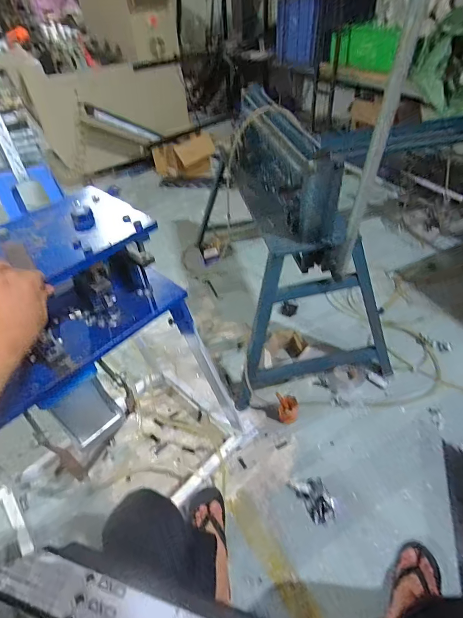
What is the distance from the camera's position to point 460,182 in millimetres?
2023

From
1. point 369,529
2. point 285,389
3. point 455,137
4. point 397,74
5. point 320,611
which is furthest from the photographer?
point 455,137

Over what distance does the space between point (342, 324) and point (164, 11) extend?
228.6 cm

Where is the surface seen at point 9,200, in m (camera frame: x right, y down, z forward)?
(-1.209, -0.592, 1.875)

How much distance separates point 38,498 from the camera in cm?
108.2

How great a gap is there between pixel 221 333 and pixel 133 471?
2.029 ft

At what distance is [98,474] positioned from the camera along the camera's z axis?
3.721 feet

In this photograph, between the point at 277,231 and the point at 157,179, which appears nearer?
the point at 277,231

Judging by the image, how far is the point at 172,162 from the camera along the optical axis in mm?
2536

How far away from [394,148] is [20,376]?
242.3cm

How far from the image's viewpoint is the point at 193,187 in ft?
8.283

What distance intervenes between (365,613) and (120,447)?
838 mm

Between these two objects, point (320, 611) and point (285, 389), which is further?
point (285, 389)

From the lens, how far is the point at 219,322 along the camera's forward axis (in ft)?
5.394

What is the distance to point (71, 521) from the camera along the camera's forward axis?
103.1 centimetres

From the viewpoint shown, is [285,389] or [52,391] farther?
[285,389]

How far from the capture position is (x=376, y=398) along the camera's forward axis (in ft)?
4.095

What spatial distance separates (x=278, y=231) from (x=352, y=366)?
0.614 meters

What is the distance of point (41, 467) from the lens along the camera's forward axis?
1.101 meters

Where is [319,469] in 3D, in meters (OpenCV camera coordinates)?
(0.283, 0.512, 1.101)

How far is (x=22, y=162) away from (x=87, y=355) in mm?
1774

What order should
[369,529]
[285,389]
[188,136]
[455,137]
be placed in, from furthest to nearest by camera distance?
1. [188,136]
2. [455,137]
3. [285,389]
4. [369,529]

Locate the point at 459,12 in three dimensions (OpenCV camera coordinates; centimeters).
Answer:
(117.4, -152.5, 177.4)
